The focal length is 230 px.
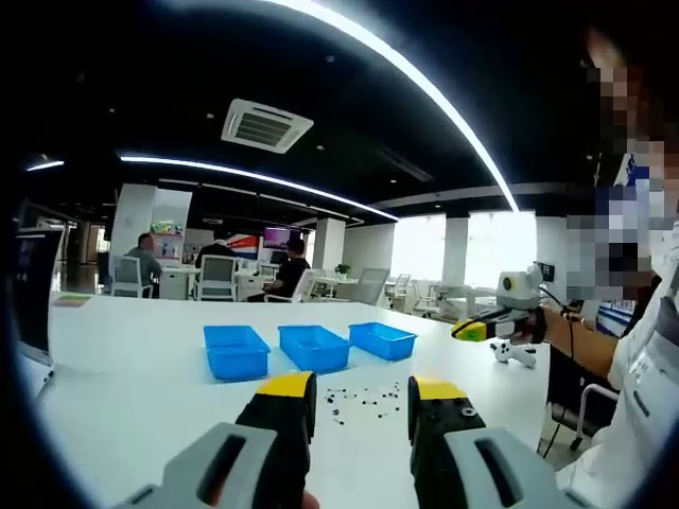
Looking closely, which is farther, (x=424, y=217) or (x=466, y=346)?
(x=424, y=217)

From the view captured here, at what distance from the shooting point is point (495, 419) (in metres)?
0.250

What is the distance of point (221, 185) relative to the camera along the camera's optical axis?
3.789 m

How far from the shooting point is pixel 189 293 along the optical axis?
7.917 feet

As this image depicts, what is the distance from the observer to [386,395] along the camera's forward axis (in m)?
0.353

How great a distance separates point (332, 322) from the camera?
87.6 centimetres

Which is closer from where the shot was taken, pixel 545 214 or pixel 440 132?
pixel 440 132

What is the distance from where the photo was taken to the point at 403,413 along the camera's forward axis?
0.294 m

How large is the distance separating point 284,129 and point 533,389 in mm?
2735

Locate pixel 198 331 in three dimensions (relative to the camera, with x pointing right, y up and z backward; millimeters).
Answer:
(-460, -171, -522)

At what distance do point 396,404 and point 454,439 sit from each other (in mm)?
317

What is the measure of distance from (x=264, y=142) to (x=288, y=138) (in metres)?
0.332

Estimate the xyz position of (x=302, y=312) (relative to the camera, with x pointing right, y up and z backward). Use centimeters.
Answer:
(-25.1, -18.5, -102.2)

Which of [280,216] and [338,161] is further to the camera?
[280,216]

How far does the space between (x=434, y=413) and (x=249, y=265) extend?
394.3cm

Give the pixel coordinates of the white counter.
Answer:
(138, 371)

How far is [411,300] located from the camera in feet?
14.531

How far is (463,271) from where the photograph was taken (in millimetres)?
3989
